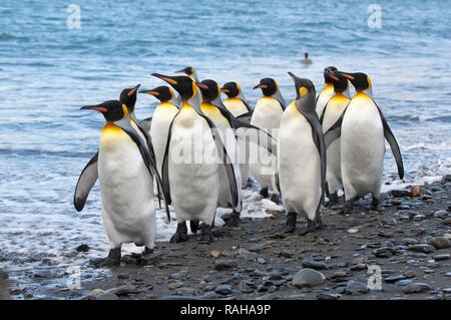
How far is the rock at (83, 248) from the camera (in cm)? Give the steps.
Edge pixels: (75, 248), (90, 248)
Physical size ≈ 10.4 cm
Size in pixels = 90 - 75 = 15 px
Focal length ≈ 880 px
Depth = focal length * physical size / size in pixels = 880 * 10.4 / 15 = 610.1 cm
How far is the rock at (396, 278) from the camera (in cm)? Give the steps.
Edge pixels: (383, 280), (407, 278)
Physical size ≈ 12.9 cm
Size in pixels = sqrt((407 - 383)^2 + (280 - 278)^2) = 24 px
Depth = focal length * physical size / size in pixels = 880 * 12.9 / 24 = 473.0 cm
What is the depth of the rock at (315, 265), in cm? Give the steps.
Edge pixels: (301, 262), (326, 266)
Physical size ≈ 14.6 cm
Size in pixels = sqrt((326 - 301)^2 + (266 - 262)^2) = 25 px
Depth = focal length * physical size / size in pixels = 880 * 14.6 / 25 = 513.9 cm
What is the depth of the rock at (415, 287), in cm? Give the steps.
Edge pixels: (402, 290), (431, 288)
Physical size ≈ 14.9 cm
Size in pixels = sqrt((431 - 402)^2 + (290 - 288)^2) = 29 px
Depth = focal length * physical size / size in pixels = 880 * 14.9 / 29 = 452.1 cm
